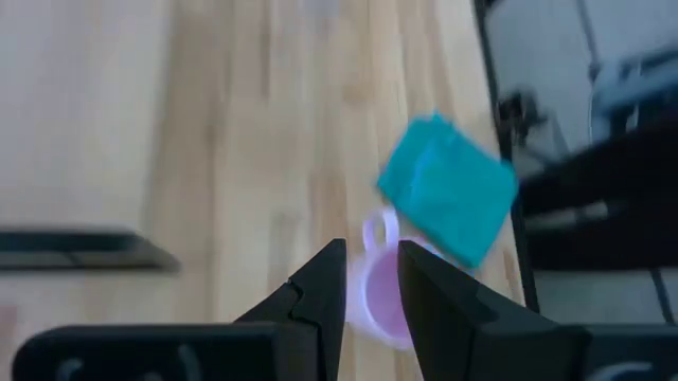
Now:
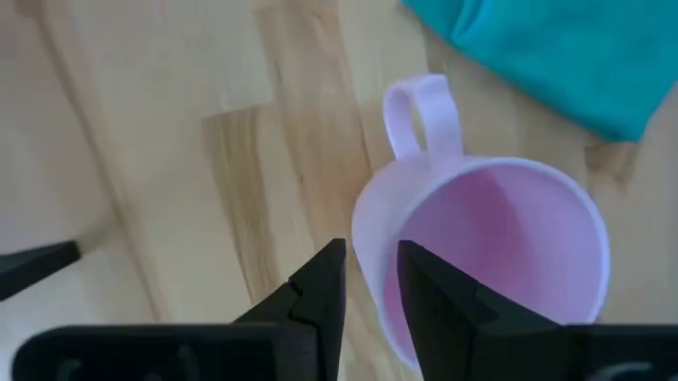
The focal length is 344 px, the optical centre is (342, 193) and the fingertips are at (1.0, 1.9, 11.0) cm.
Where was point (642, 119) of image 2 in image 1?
[481, 255]
